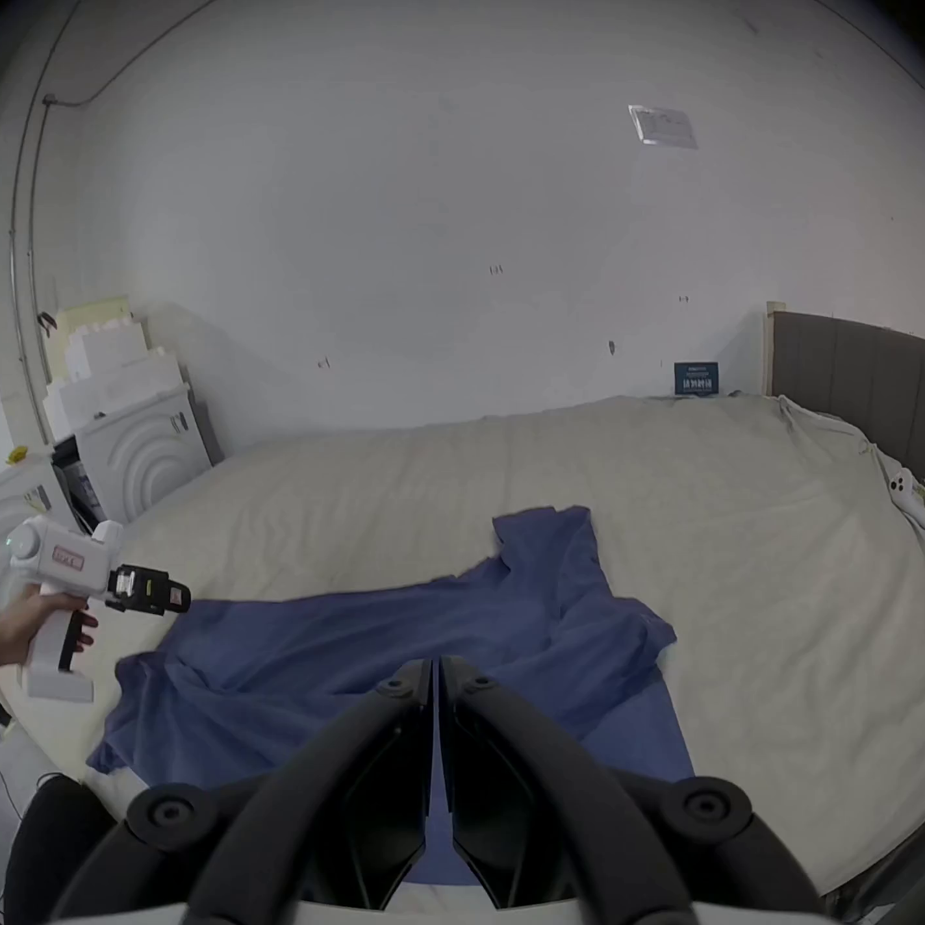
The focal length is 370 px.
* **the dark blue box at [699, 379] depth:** 1022 mm
